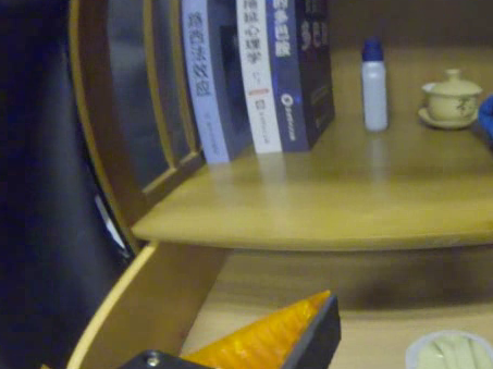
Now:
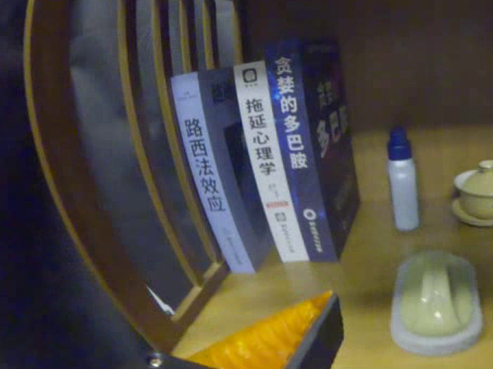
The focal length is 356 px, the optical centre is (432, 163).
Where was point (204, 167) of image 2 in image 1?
[198, 53]
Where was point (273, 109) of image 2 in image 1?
[266, 6]
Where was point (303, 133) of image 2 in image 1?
[289, 25]
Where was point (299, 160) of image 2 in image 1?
[283, 48]
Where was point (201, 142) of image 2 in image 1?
[200, 31]
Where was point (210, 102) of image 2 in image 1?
[213, 1]
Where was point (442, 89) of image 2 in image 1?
[414, 15]
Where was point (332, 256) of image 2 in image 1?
[304, 145]
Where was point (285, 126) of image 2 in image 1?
[275, 19]
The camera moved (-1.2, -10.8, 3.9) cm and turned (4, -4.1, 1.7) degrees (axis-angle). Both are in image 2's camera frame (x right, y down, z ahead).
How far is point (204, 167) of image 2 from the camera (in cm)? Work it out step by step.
In image 1: (198, 53)
Lens distortion: too large to triangulate
Estimated depth ≈ 29.5 cm
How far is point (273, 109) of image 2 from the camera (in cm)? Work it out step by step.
In image 1: (266, 6)
Lens distortion: too large to triangulate
Estimated depth ≈ 31.0 cm
